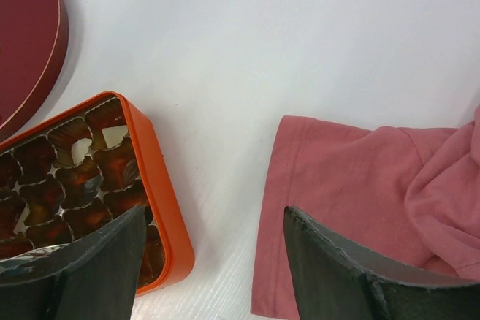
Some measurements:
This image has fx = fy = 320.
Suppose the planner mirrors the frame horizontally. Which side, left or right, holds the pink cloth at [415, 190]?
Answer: left
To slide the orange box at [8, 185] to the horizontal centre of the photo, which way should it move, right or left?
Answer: right
